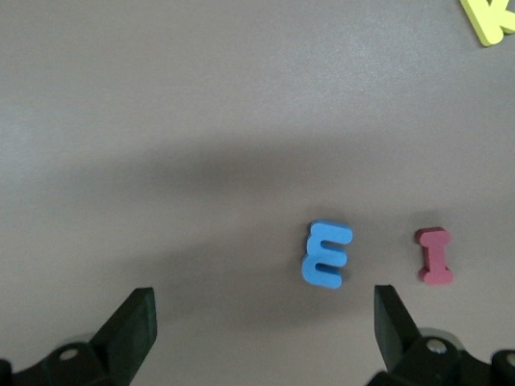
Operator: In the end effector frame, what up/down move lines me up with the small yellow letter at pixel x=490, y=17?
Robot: up 13 centimetres
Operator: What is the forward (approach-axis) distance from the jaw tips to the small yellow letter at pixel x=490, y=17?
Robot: about 4 centimetres
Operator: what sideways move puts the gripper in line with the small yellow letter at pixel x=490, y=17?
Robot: right 12 centimetres
